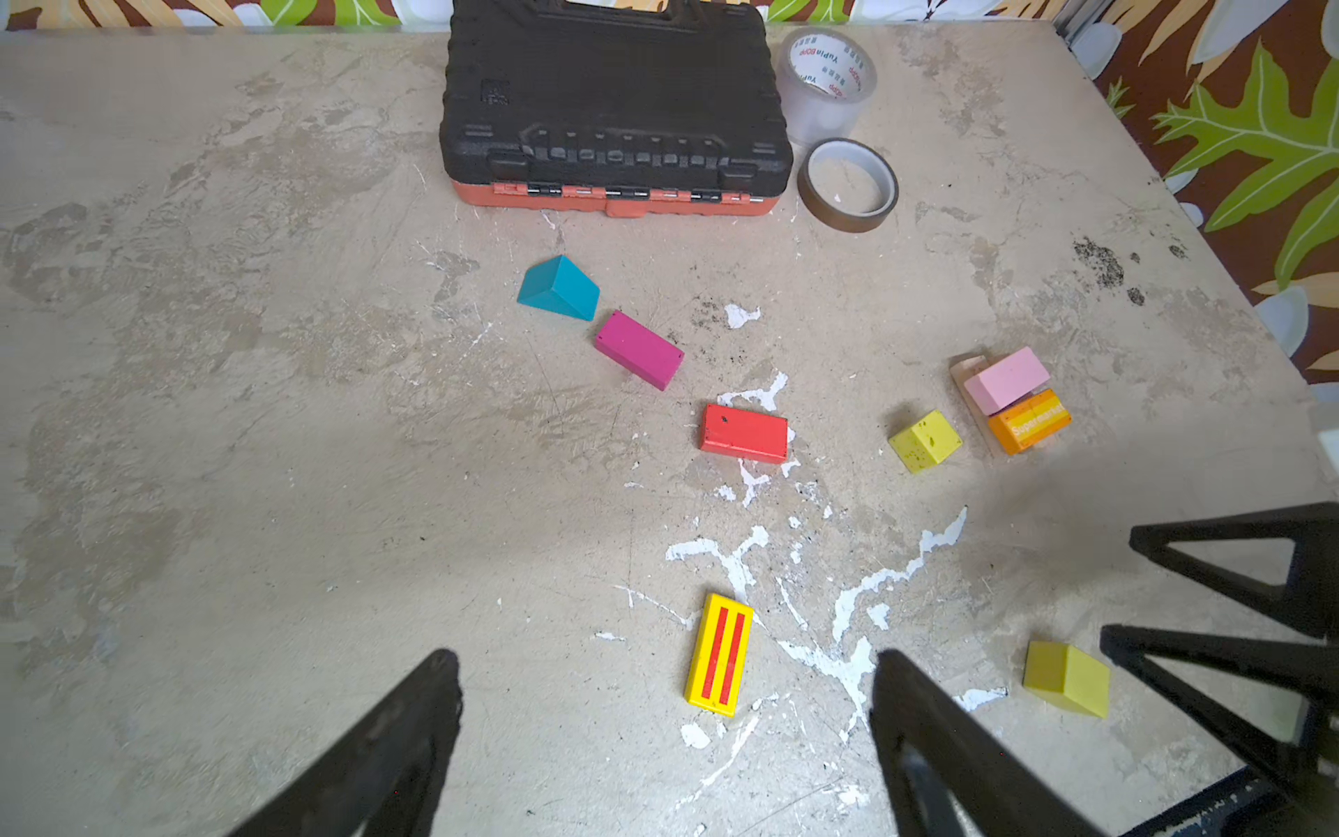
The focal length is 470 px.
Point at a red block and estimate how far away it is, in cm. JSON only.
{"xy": [741, 434], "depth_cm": 32.8}
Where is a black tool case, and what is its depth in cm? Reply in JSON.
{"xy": [630, 102], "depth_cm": 35.9}
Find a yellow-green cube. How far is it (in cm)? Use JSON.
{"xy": [1067, 678], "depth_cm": 28.9}
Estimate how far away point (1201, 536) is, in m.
0.259
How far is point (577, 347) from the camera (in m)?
0.348
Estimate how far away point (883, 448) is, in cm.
35.8
